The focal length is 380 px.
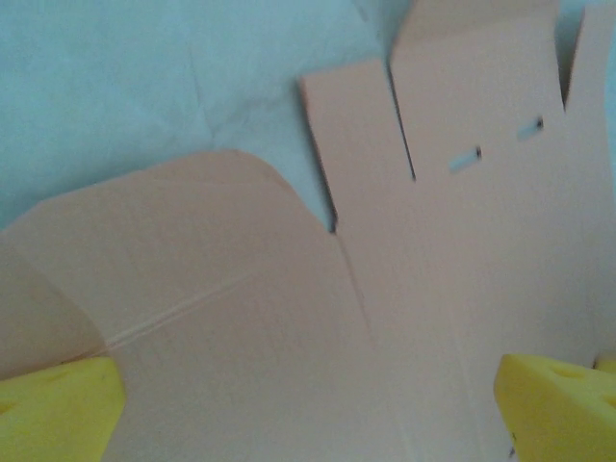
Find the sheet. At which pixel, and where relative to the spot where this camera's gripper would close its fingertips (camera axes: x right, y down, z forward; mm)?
(289,318), offset (-5, -9, 24)

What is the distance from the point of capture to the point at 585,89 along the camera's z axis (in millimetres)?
193

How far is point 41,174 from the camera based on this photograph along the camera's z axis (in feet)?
0.278

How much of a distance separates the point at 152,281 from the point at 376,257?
7.5 centimetres

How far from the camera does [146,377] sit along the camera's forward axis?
0.097 meters

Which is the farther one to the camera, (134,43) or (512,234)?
(512,234)

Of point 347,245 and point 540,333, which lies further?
point 540,333

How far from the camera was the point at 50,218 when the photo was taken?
3.35 inches

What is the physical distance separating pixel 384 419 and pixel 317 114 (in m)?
0.113

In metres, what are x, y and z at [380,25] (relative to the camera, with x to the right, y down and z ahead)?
(0.027, -0.070, 0.127)

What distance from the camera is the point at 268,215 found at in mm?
110

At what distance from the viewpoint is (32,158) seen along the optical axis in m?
0.084

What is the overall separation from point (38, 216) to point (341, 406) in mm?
108

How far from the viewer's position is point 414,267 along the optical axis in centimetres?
14.3

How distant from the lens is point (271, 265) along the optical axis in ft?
0.369

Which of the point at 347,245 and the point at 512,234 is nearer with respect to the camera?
the point at 347,245

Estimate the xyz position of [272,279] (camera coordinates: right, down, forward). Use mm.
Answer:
(-9, 14, 113)

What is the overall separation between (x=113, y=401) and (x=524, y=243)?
0.581 ft
